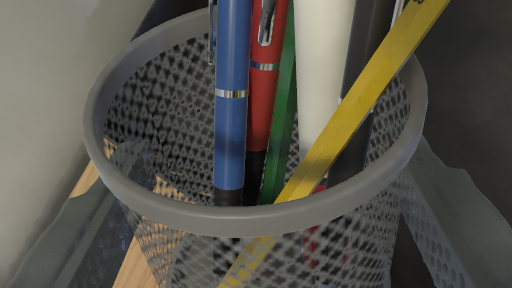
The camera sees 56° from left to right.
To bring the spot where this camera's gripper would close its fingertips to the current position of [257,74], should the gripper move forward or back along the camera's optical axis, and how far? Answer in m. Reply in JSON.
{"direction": "back", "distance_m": 0.023}

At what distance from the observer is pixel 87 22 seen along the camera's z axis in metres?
0.32

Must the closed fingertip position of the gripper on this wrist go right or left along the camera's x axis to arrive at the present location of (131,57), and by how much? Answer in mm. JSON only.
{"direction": "left", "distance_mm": 37}

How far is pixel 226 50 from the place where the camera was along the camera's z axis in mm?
138

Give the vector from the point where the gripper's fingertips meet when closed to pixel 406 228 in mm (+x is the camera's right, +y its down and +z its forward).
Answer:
(79, 43, 97)

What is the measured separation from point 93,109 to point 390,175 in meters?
0.07

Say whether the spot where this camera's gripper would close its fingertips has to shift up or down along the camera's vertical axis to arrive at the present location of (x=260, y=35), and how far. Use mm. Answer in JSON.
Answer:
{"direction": "up", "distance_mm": 33}

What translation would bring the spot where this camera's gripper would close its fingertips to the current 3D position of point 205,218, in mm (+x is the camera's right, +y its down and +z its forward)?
(-12, 11, -78)

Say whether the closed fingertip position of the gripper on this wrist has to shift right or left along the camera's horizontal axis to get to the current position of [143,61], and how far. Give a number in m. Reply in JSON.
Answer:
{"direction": "left", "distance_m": 0.035}

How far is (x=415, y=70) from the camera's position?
11.4cm

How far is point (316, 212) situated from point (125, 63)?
0.07 meters

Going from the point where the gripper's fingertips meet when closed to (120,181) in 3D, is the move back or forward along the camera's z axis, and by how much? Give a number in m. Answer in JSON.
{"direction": "back", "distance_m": 0.070}

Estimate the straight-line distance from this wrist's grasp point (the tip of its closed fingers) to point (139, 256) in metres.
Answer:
0.20

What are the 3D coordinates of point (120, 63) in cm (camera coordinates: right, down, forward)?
(-3.6, -2.2, 13.0)

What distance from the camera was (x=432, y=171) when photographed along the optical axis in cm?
12.6

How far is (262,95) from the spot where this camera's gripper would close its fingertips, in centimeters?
2.6

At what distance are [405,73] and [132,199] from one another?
0.07 meters

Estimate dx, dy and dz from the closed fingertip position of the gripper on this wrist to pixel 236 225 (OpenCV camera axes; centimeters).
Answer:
(-0.7, 1.2, -7.8)

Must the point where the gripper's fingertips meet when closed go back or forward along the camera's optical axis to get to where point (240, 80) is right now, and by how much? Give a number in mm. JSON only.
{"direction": "back", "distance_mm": 27}

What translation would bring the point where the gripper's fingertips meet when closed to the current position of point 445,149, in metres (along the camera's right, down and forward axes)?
(0.101, 0.000, 0.099)
